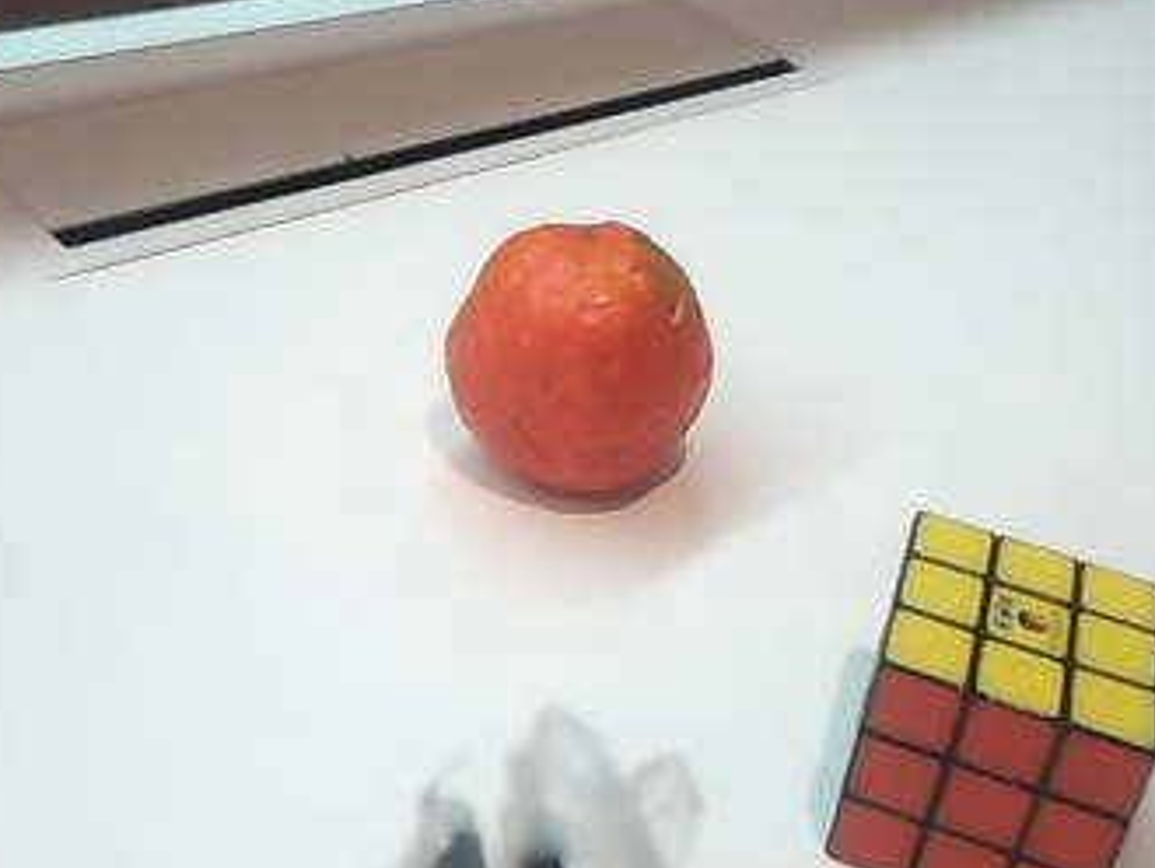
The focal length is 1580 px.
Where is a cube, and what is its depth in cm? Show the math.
Location: (1013, 715)
Endpoints: (868, 687), (1149, 771)
Size in pixels = √((1149 − 868)² + (771 − 687)²) = 293 px
Real size ≈ 5.7 cm
Depth = focal length × real size / size in pixels = 1580 × 5.7 / 293 = 30.7 cm
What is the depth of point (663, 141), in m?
0.664
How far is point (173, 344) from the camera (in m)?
0.481
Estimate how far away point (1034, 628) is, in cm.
34.1
